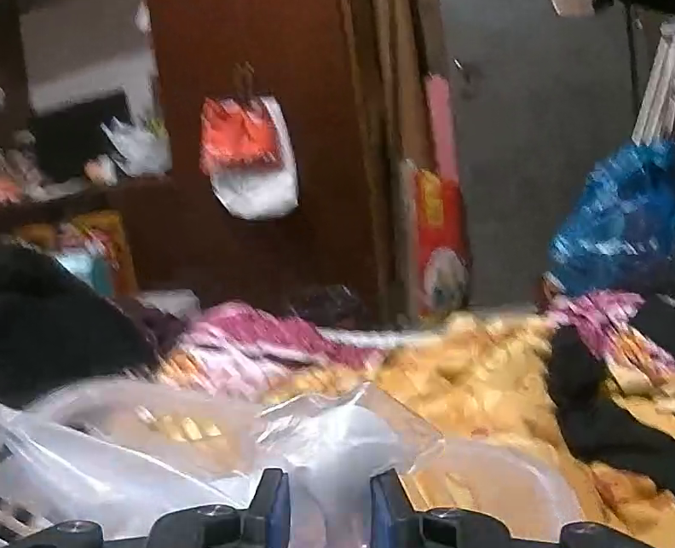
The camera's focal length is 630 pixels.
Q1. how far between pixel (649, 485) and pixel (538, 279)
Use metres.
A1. 1.88 meters.

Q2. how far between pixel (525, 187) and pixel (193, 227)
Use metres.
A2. 1.35 meters.

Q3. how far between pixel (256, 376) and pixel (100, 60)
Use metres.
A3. 2.32 meters.

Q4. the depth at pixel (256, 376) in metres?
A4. 1.18 meters.

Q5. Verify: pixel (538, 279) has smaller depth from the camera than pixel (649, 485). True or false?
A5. False.

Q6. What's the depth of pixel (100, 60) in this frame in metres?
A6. 2.85 meters.

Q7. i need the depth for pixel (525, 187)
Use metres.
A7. 2.47 meters.

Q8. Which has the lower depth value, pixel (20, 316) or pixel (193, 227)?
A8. Pixel (20, 316).

